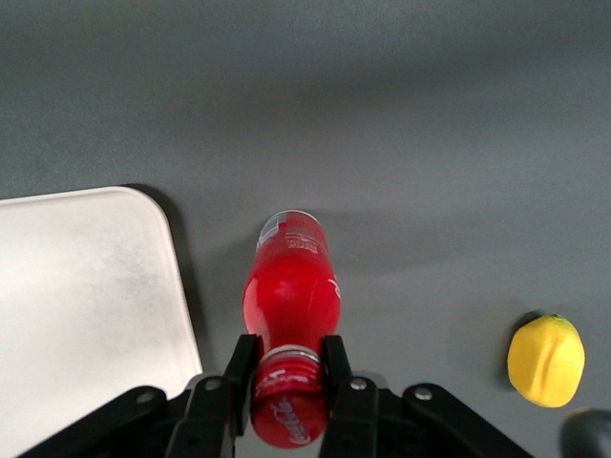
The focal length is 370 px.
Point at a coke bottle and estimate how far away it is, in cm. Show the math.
Pixel: (291, 293)
Opposite edges: (247, 329), (335, 329)
Apparent size = 335 - 247 = 88 px
Physical size ~ 4.0 cm
Distance from the camera = focal length * physical size / apparent size = 370 * 4.0 / 88 = 16.8 cm
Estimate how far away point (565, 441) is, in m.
0.38
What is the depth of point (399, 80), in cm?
26.8
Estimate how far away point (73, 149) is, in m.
0.26
